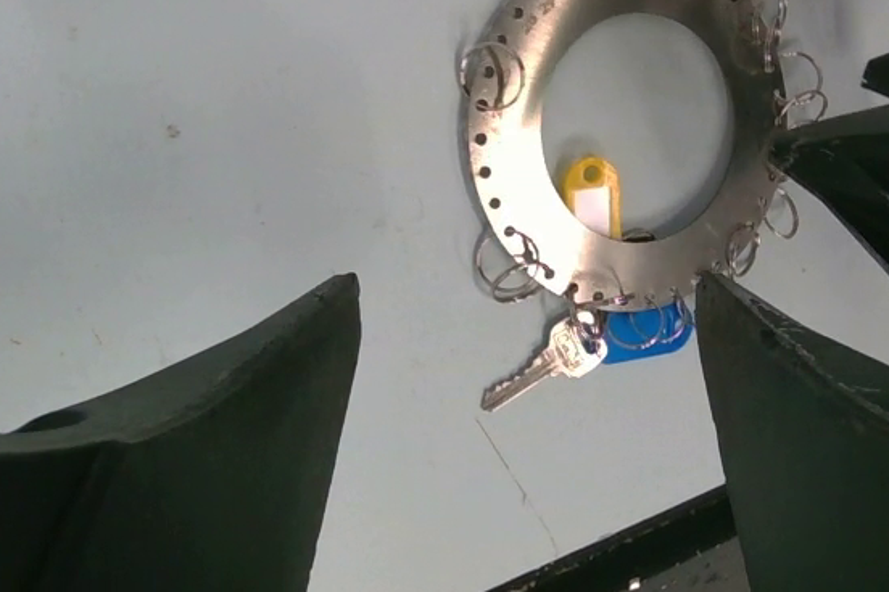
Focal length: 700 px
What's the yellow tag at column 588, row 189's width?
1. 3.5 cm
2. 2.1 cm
2

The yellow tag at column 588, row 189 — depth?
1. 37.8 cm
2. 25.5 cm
2

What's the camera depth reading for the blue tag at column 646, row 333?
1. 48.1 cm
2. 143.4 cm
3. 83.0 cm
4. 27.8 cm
4

